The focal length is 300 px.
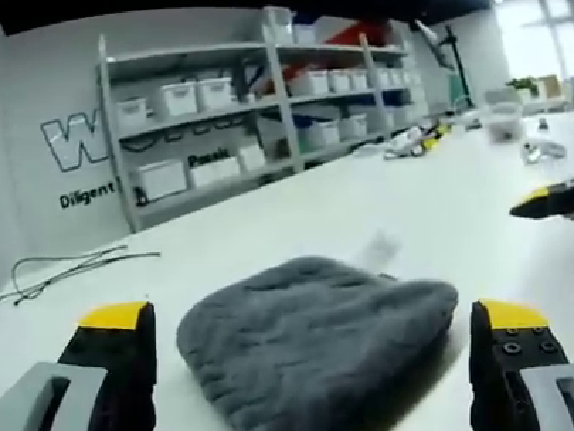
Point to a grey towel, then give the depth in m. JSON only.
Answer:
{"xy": [313, 355], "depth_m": 0.180}

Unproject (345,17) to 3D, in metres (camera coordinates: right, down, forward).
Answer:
(0.848, -2.985, 3.786)

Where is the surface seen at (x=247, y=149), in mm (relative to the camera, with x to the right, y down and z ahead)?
(-375, -607, 2737)

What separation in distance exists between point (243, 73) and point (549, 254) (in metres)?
3.178

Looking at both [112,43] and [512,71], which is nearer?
[112,43]

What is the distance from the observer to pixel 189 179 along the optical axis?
2468 mm

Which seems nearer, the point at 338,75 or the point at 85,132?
the point at 85,132

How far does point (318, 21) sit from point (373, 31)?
1115 mm

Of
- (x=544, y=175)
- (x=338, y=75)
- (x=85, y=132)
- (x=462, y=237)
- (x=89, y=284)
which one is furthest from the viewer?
(x=338, y=75)

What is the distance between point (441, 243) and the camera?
0.370m

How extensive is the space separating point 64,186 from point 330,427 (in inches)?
107.86

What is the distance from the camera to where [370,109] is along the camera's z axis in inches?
151.93

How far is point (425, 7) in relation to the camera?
4.103 meters

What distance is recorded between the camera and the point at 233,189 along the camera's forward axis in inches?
112.64

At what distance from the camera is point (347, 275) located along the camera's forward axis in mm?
260

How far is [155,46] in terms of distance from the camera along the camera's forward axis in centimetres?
244.1

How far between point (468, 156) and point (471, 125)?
0.729 meters

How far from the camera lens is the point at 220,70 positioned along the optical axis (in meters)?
2.786

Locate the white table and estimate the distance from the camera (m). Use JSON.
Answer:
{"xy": [448, 211], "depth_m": 0.462}
